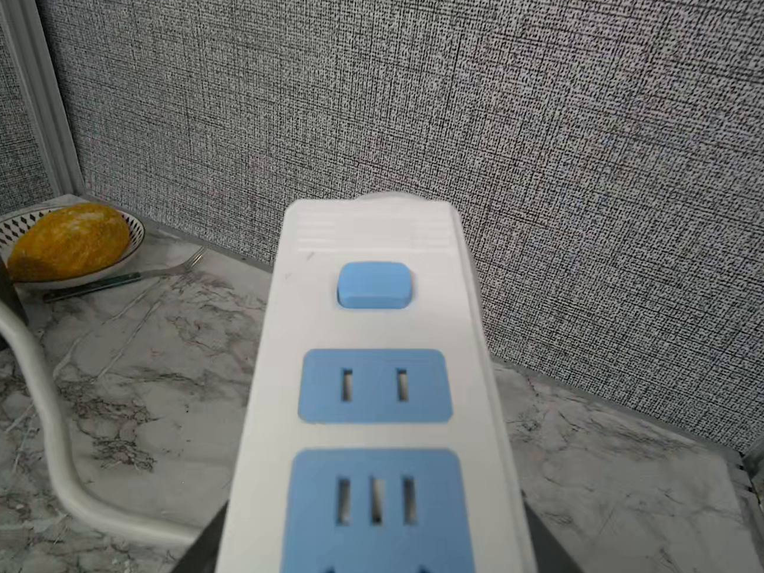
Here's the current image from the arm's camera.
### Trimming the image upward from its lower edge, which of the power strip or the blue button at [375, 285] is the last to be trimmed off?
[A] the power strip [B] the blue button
[B] the blue button

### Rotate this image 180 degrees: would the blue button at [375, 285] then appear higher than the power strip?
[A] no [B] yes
[A] no

